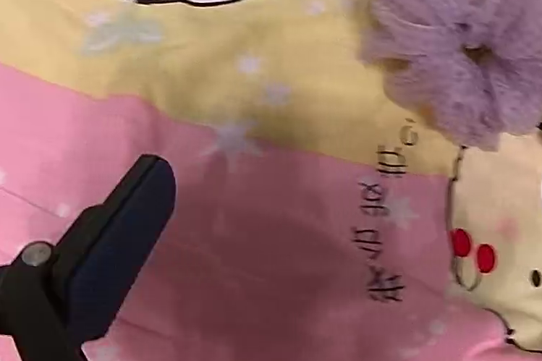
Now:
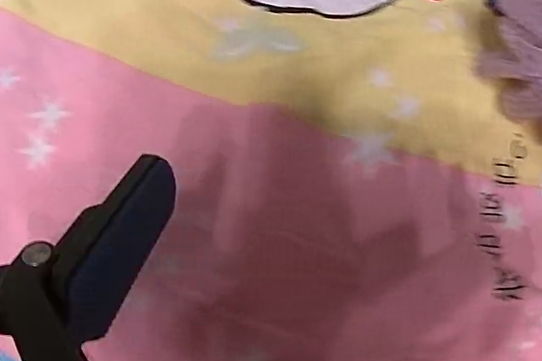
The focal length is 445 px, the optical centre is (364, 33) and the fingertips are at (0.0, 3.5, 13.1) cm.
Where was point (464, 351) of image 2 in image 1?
[335, 359]
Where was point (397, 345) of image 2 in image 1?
[257, 348]
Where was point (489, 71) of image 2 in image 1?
[370, 52]
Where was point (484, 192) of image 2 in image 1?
[364, 183]
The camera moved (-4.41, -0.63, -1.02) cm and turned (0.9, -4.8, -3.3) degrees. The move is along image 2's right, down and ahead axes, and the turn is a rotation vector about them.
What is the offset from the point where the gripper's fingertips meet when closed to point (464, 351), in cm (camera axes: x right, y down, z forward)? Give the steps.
In image 1: (335, 359)
Lens distortion: too large to triangulate
Estimated depth ≈ 13.4 cm
Right of the camera ≈ 3.8 cm
Down from the camera ≈ 12.1 cm
Offset = (right, down, depth) − fingertips = (3.8, 12.1, 13.4) − (0.0, 3.5, 13.1) = (3.8, 8.6, 0.3) cm
If I closed now, would that point be between the fingertips? no
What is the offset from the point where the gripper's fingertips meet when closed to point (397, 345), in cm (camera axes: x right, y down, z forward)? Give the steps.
In image 1: (257, 348)
Lens distortion: too large to triangulate
Estimated depth ≈ 13.1 cm
Right of the camera ≈ 1.2 cm
Down from the camera ≈ 11.2 cm
Offset = (right, down, depth) − fingertips = (1.2, 11.2, 13.1) − (0.0, 3.5, 13.1) = (1.2, 7.7, 0.0) cm
If I closed now, would that point be between the fingertips? no
